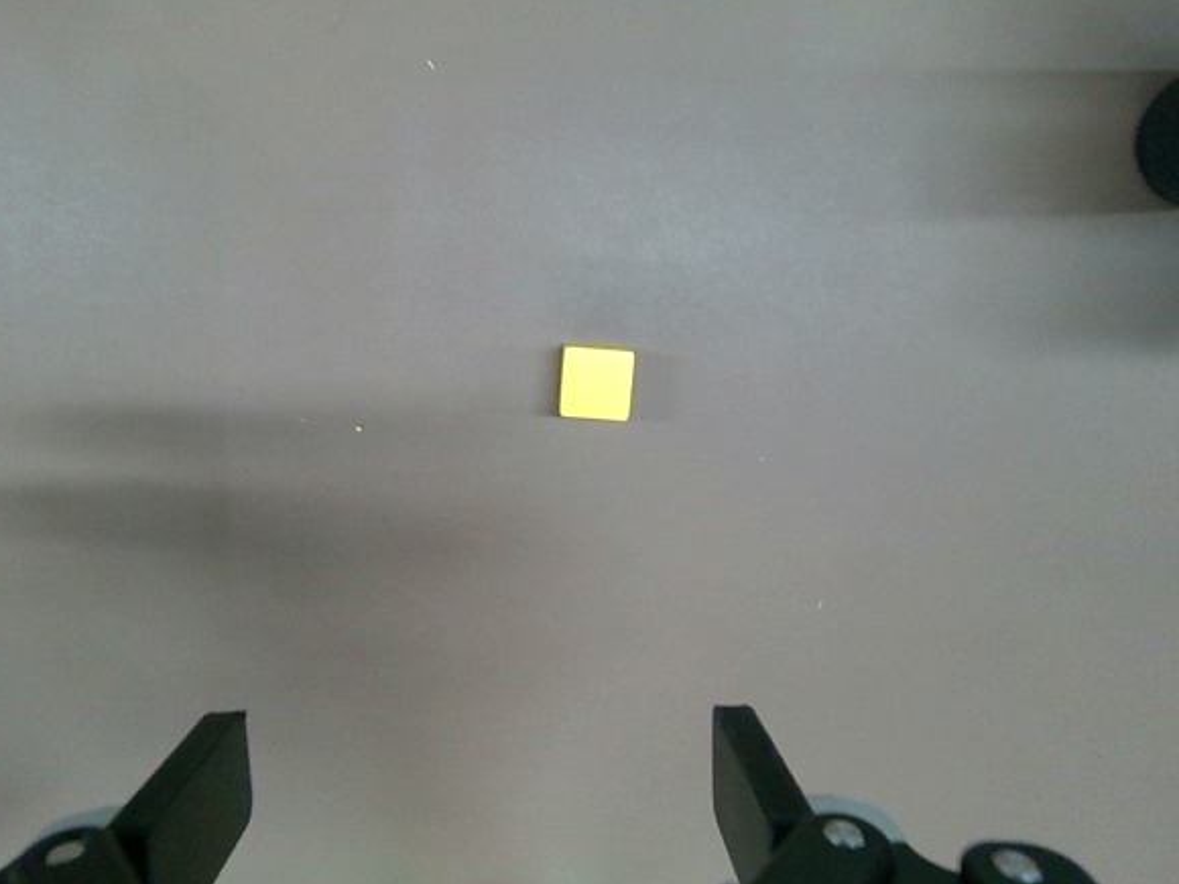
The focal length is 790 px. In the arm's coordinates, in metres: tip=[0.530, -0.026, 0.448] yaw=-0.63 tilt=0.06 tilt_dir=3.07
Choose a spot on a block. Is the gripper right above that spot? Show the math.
Block: pixel (594, 383)
Going straight down, the gripper lands at: (543, 426)
Offset right in the picture ~ 0.039 m
Offset up in the picture ~ 0.037 m
Picture right, in the arm's axes = (cos(yaw), sin(yaw)) = (cos(-0.63), sin(-0.63)) = (0.808, -0.589)
Picture up, in the arm's axes = (-sin(yaw), cos(yaw)) = (0.589, 0.808)
Move = offset right * picture right + offset up * picture up = 0.039 * (0.808, -0.589) + 0.037 * (0.589, 0.808) = (0.053, 0.007) m
Target = tip + move = (0.530, -0.026) + (0.053, 0.007) = (0.583, -0.019) m
Length of the move = sqrt(0.053**2 + 0.007**2) = 0.053 m
Lined up (within 0.02 m)? 0.053 >= 0.02, so no
